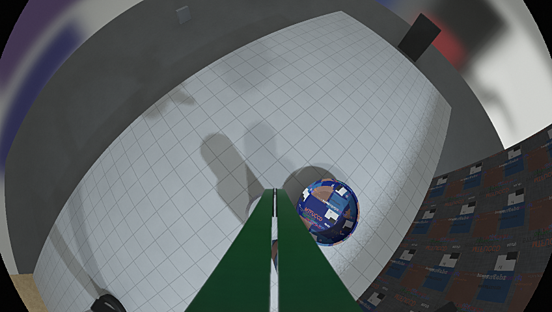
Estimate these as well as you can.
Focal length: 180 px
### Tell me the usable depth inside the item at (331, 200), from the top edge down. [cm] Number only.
2.7

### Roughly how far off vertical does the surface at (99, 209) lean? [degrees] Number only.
90

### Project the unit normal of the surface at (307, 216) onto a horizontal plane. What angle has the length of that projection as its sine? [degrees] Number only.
1

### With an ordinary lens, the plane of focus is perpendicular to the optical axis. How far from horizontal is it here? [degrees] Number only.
19

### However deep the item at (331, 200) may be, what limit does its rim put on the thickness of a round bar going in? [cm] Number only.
10.8

